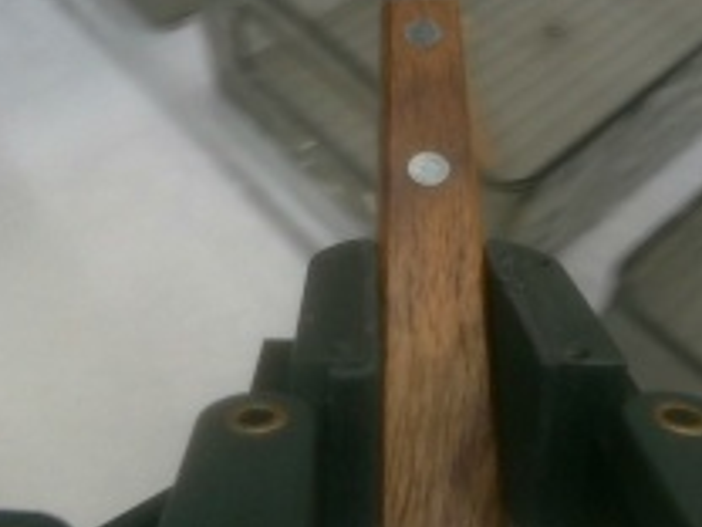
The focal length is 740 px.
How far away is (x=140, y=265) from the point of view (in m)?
0.256

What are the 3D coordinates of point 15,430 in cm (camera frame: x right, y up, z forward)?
(-10.2, -5.1, 22.6)

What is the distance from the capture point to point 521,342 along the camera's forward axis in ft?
0.237

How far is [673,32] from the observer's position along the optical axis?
1.028 feet

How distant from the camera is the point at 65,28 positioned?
12.50 inches

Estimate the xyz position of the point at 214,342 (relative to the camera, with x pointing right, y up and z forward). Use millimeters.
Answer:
(-44, -26, 241)

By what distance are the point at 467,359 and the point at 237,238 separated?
193mm

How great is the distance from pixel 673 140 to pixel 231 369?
0.172 metres

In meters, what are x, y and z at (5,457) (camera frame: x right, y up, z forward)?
(-0.103, -0.058, 0.222)

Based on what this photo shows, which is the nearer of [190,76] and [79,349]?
[79,349]

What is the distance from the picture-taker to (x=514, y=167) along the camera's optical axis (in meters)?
0.276

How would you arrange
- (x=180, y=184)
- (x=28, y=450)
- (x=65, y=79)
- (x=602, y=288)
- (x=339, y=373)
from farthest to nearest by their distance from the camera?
1. (x=65, y=79)
2. (x=180, y=184)
3. (x=602, y=288)
4. (x=28, y=450)
5. (x=339, y=373)

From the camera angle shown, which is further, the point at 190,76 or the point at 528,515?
the point at 190,76

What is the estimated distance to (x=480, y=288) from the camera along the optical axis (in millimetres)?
80

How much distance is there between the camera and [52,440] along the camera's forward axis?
22.4cm

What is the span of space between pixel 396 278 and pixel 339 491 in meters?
0.023

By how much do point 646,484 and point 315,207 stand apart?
0.703ft

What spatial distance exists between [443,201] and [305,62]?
14.8cm

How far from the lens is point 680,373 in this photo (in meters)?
0.162

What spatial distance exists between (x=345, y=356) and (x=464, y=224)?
0.022m

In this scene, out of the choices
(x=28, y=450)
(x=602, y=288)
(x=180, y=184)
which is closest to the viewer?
(x=28, y=450)

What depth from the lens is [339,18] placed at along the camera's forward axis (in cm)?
31.8

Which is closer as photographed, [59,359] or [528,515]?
[528,515]
